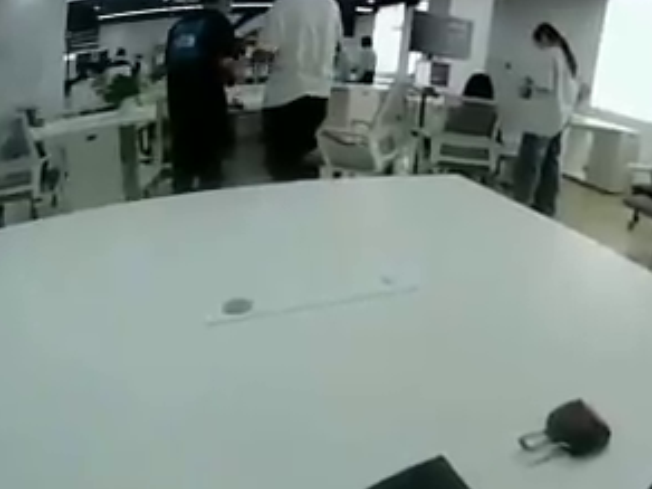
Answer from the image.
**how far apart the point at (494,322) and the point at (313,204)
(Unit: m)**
0.552

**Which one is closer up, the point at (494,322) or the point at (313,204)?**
point at (494,322)

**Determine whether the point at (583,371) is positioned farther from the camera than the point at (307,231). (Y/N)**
N

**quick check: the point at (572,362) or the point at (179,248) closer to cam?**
point at (572,362)

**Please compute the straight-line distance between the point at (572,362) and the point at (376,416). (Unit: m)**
0.245

